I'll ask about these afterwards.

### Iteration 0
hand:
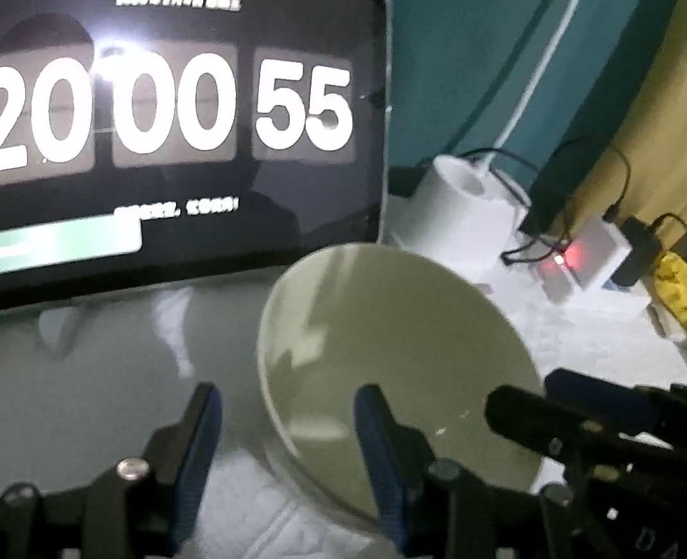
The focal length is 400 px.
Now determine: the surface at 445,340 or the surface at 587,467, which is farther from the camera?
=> The surface at 445,340.
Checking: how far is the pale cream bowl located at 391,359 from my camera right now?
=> ~19.2 centimetres.
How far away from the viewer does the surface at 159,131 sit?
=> ~15.4 centimetres.

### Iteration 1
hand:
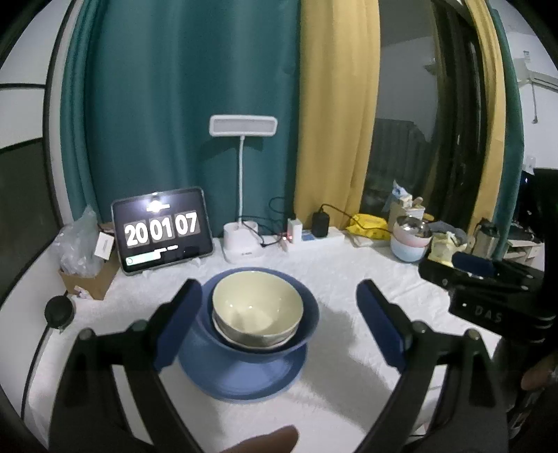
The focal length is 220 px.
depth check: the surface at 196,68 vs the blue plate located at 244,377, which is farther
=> The surface at 196,68.
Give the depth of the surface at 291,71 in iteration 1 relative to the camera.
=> ~46.8 centimetres.
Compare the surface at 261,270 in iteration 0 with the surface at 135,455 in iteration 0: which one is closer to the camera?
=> The surface at 135,455 in iteration 0.
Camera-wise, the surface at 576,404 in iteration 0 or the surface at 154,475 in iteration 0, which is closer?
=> The surface at 154,475 in iteration 0.
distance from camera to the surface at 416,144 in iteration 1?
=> ~104.0 centimetres.
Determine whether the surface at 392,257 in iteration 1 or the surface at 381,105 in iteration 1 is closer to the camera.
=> The surface at 392,257 in iteration 1.
